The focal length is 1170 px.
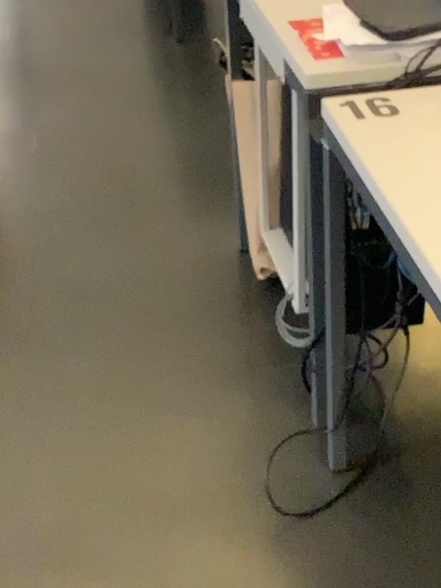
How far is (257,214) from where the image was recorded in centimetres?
259

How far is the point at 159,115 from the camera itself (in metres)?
3.72

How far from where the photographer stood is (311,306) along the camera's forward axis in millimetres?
2129

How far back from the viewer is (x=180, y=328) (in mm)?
2646

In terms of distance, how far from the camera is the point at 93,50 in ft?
14.1

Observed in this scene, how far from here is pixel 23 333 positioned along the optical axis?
2.68 m

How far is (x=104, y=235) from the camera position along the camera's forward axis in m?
3.05

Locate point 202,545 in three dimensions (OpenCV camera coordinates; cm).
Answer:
(-3, 44, 203)

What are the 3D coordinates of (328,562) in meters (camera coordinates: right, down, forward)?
(0.18, 0.46, 1.97)

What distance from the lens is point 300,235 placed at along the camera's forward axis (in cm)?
210

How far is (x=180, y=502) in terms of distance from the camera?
84.0 inches
